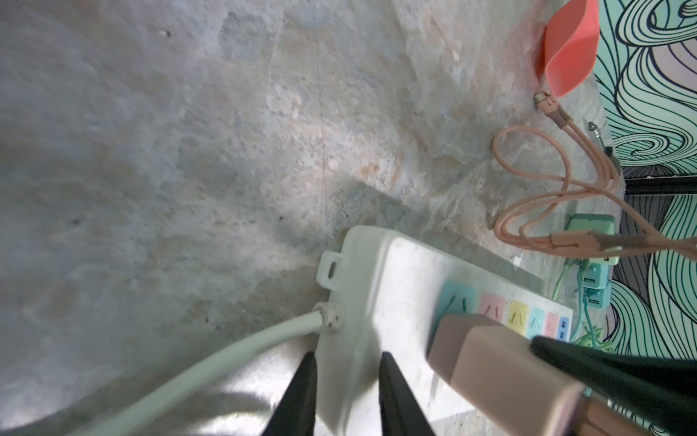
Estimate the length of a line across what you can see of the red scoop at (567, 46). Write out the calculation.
True size ≈ 5.6 cm
Opposite edges: (542, 41), (596, 53)
Apparent size = √((596 - 542)² + (53 - 41)²) = 55 px
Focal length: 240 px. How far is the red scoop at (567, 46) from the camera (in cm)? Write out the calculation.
Distance from the camera = focal length · true size / apparent size = 240 · 5.6 / 55 = 24.4 cm
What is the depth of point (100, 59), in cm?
6.8
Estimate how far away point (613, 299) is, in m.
0.606
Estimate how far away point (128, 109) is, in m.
0.072
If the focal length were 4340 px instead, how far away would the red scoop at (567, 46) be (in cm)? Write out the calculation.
Distance from the camera = focal length · true size / apparent size = 4340 · 5.6 / 55 = 441.9 cm
